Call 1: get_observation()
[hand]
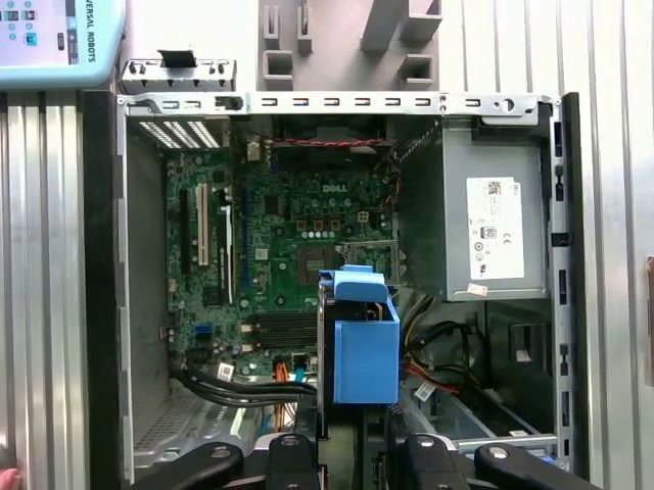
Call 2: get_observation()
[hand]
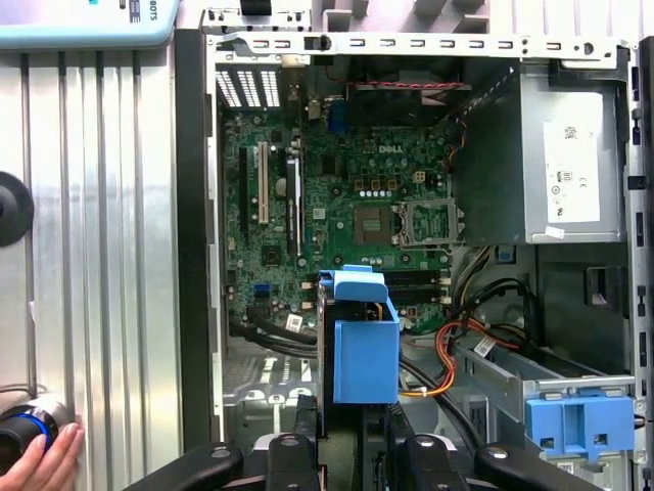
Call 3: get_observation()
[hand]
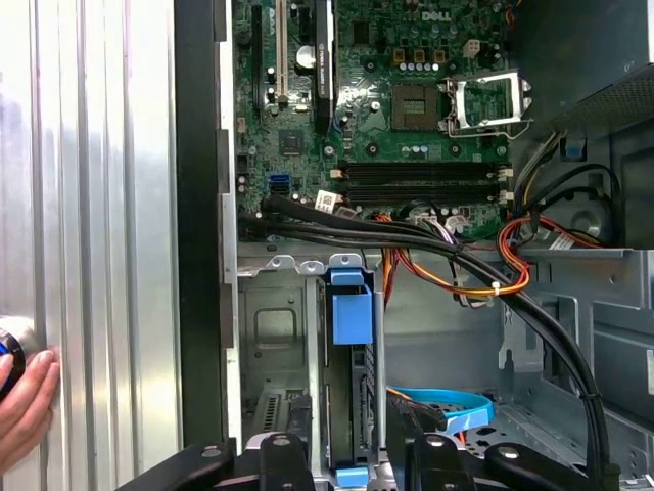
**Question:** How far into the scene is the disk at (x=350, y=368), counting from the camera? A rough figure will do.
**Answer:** 9in

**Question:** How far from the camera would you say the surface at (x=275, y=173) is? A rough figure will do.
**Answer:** 14in

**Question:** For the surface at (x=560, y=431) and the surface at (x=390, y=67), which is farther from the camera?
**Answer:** The surface at (x=390, y=67)

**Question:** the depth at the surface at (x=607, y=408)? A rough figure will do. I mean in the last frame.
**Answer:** 10in

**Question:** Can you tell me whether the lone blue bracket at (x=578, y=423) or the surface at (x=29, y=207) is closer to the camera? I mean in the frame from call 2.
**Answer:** The lone blue bracket at (x=578, y=423)

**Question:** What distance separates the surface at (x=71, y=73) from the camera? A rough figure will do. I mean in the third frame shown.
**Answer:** 14in

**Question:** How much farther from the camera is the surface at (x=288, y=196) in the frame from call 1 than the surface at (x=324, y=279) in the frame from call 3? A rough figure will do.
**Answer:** 9in

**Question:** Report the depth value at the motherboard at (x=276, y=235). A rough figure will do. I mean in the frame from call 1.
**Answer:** 17in

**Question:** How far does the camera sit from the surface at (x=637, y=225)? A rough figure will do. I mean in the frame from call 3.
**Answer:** 14in

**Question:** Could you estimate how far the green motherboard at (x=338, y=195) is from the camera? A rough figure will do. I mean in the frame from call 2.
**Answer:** 17in

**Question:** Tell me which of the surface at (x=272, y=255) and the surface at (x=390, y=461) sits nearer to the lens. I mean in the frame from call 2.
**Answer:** The surface at (x=390, y=461)

